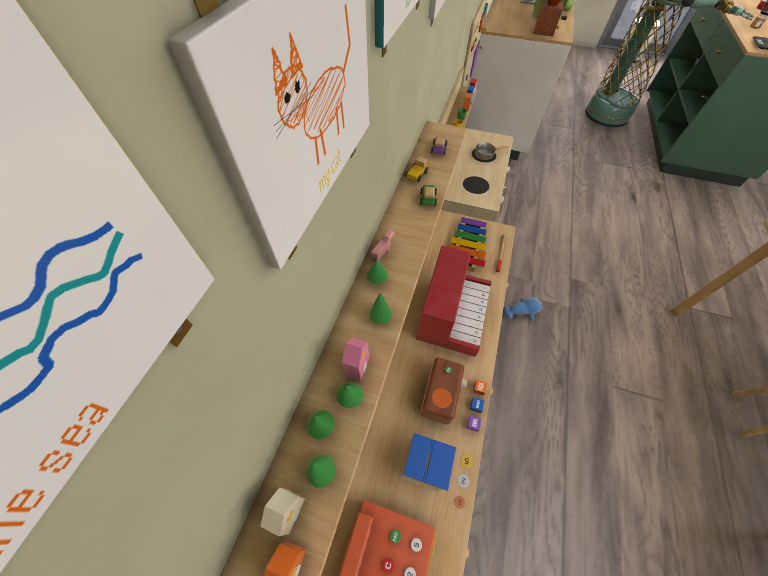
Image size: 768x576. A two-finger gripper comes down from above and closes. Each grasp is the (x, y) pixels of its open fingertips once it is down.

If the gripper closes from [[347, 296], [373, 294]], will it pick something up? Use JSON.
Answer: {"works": false, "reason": "misses"}

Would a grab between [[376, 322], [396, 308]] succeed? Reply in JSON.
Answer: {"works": false, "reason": "misses"}

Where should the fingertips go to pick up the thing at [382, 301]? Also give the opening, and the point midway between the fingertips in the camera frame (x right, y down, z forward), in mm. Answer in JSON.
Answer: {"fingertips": [[367, 304], [393, 302]], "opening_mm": 55, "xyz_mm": [-8, 33, 724]}

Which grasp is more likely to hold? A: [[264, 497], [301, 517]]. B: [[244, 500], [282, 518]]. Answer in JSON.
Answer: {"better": "A", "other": "finger_hits_object"}

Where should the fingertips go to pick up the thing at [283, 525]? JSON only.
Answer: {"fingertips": [[262, 501], [298, 521]]}

